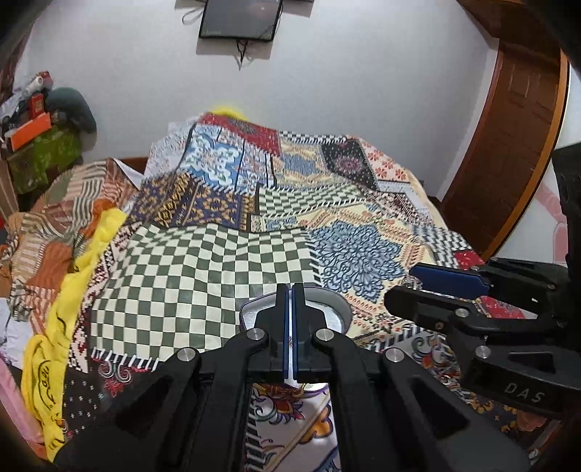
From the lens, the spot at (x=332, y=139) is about 0.718m away.
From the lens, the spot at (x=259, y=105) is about 1.151m away.
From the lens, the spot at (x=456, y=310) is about 0.078m away.
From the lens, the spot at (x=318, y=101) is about 1.195m away.
